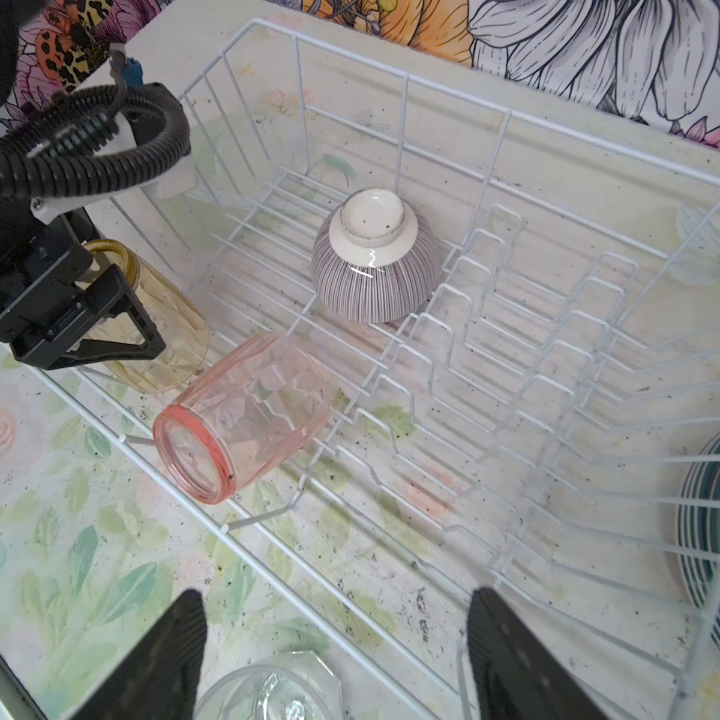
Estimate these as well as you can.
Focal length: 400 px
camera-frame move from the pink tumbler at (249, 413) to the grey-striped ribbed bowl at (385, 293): 4 inches to the right, 3 inches up and 3 inches forward
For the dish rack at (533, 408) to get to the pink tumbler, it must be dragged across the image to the left.
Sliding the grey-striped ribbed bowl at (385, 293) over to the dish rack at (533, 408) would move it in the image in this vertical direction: down.
